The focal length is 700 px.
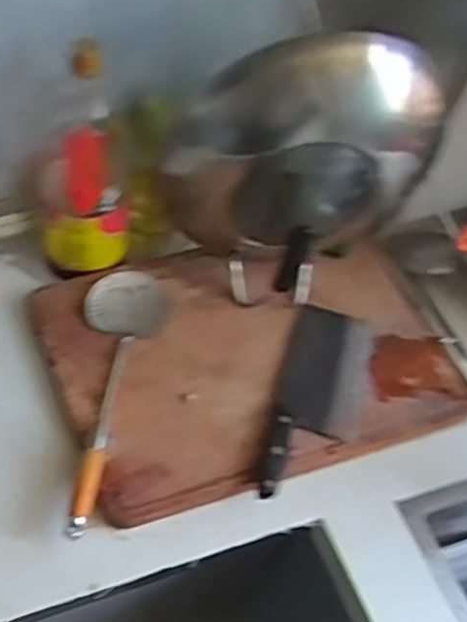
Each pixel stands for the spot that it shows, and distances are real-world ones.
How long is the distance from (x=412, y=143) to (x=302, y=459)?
1.248 ft

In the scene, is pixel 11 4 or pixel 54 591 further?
pixel 11 4

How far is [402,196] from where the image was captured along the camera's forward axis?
0.984 m

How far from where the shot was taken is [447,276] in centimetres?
108.7

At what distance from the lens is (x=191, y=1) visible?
2.939ft

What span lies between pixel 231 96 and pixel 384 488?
0.485 meters

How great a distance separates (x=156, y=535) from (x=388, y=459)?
299 millimetres

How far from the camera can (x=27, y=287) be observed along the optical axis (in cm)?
93.4

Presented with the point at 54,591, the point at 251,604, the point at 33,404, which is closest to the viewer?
the point at 54,591

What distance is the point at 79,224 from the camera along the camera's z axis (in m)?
0.901

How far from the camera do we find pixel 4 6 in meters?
0.827

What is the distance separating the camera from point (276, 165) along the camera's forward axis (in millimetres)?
964

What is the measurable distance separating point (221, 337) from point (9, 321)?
27.9 cm

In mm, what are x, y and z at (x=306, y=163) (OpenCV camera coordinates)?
(83, -170, 964)

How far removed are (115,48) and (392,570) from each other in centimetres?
70.3

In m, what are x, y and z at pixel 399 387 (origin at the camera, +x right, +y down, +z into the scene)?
(0.214, 0.108, 0.973)

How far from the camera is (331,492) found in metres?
0.827

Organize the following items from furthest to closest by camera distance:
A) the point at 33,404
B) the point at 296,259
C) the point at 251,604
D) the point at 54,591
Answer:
the point at 251,604, the point at 296,259, the point at 33,404, the point at 54,591

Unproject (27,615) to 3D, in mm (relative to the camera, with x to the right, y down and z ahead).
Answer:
(-226, 337, 704)

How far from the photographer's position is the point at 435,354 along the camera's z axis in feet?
3.327

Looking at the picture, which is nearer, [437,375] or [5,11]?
[5,11]

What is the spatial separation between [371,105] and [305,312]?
0.256 m

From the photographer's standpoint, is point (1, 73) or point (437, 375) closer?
point (1, 73)
